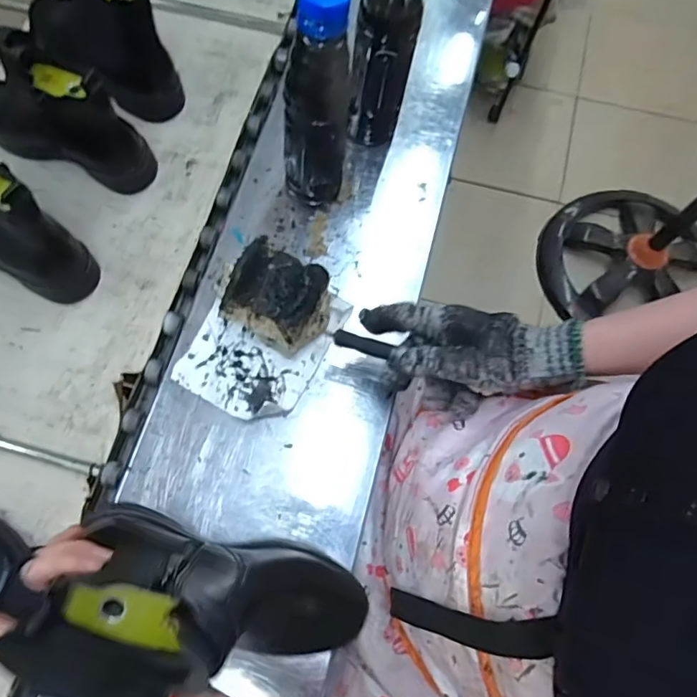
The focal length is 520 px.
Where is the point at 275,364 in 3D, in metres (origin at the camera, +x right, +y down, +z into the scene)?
(-0.075, 0.017, 0.522)

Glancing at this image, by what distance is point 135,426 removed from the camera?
51.4 cm

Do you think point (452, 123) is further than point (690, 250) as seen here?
No

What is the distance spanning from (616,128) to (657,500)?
168.7 cm

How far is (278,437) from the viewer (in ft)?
1.631

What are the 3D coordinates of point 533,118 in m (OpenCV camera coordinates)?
(0.533, -0.667, 1.595)

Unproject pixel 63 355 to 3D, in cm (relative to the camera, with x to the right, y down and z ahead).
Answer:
(-30.8, 0.8, 53.6)

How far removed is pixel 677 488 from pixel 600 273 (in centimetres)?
130.4

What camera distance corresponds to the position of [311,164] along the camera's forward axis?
537mm

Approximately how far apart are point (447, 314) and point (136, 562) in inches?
12.02

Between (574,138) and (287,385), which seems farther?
(574,138)

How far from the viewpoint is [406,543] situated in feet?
1.432

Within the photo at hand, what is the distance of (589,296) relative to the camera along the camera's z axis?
4.563 ft

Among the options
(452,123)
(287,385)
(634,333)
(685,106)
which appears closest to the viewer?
(634,333)

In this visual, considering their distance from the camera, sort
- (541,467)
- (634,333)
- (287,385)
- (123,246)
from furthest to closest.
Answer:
(123,246)
(287,385)
(634,333)
(541,467)

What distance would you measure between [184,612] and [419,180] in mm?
511

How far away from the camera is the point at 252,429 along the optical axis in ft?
1.630

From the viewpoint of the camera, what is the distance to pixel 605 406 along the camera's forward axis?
38.8cm

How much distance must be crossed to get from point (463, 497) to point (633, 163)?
5.291ft

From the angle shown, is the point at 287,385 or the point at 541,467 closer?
the point at 541,467

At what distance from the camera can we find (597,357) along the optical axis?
16.32 inches

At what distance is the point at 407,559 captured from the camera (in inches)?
17.00

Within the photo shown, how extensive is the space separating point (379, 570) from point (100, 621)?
0.939ft
